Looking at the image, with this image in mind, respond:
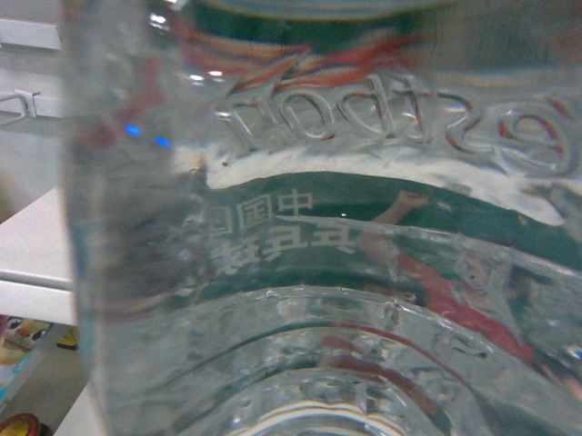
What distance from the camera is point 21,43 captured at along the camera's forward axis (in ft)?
1.594

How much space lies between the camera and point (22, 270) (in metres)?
0.286

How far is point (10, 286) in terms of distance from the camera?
27.8 cm

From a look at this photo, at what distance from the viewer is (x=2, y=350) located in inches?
17.61

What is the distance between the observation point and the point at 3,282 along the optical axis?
0.913 ft

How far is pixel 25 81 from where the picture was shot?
0.538 meters

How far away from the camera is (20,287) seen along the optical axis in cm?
27.8
